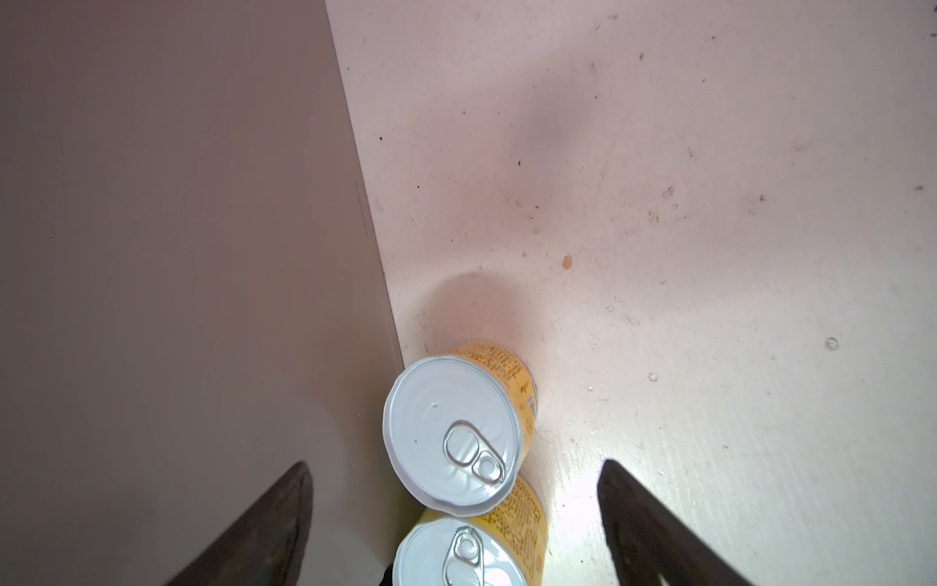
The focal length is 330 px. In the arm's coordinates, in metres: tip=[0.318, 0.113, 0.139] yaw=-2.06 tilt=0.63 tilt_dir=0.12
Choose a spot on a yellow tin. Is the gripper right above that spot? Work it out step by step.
Yellow tin: pixel (451, 431)
Going straight down, the gripper lands at: (501, 408)
Error right in the picture ~ -0.025 m
Error up in the picture ~ -0.012 m
Picture right, in the arm's axes = (cos(yaw), sin(yaw)) = (cos(-2.06), sin(-2.06)) = (-0.470, -0.883)
Picture up, in the arm's axes = (-sin(yaw), cos(yaw)) = (0.883, -0.470)
Move = error right * picture right + error up * picture up = -0.025 * (-0.470, -0.883) + (-0.012) * (0.883, -0.470) = (0.001, 0.028) m
Goal = tip + move = (0.318, 0.113) + (0.001, 0.028) = (0.319, 0.141) m
Length of the move = sqrt(0.001**2 + 0.028**2) = 0.028 m
Lined up (within 0.02 m)? 0.028 >= 0.02, so no
